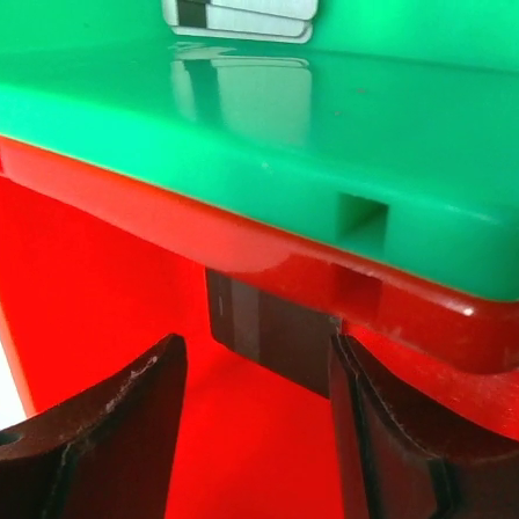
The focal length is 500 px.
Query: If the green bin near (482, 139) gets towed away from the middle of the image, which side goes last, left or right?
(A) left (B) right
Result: A
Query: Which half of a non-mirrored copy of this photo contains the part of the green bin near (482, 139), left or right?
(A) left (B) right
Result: B
